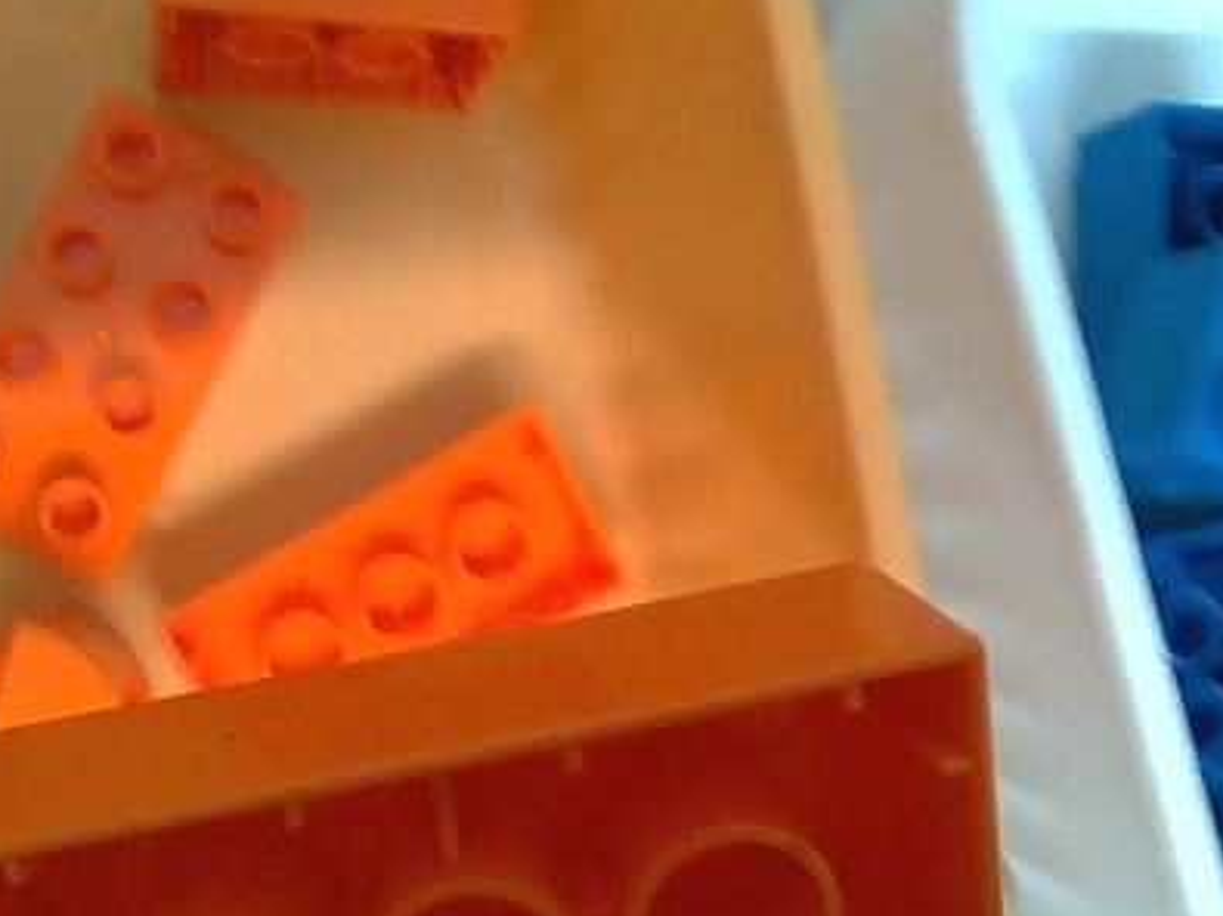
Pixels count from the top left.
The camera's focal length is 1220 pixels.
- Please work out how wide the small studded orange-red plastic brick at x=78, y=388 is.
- 1.2 in
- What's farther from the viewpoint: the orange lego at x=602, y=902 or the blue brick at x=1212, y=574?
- The blue brick
